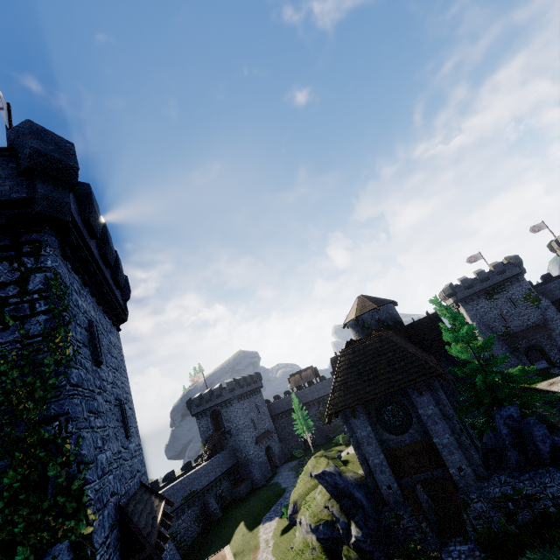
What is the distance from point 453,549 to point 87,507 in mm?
16783

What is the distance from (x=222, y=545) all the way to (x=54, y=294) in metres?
38.5

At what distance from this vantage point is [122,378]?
13.8 m

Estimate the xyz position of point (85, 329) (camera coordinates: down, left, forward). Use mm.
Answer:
(1648, 6491, 9336)

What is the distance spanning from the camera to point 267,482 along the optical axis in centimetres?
4516

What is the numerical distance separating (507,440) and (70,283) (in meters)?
20.3

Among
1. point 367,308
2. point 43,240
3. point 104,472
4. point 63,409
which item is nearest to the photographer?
point 63,409

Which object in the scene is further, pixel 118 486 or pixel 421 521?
pixel 421 521

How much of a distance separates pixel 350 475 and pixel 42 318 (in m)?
17.7

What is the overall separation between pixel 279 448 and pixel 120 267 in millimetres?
52520

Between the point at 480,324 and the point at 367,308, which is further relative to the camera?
the point at 480,324

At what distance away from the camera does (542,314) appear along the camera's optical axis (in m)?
42.6

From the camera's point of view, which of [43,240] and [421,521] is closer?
[43,240]

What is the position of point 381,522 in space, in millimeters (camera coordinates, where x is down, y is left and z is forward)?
(13096, -5498, 15102)

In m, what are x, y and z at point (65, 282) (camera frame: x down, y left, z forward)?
(0.07, 6.49, 8.45)

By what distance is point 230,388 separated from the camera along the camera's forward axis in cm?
5041

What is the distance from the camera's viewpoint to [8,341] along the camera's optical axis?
268 inches

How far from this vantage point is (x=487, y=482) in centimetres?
1380

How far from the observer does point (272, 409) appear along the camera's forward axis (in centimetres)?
6147

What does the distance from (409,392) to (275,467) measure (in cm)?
4579

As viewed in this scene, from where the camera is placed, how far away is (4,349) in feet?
21.6

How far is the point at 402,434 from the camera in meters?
15.9

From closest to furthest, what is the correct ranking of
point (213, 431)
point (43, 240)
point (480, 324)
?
point (43, 240) → point (480, 324) → point (213, 431)
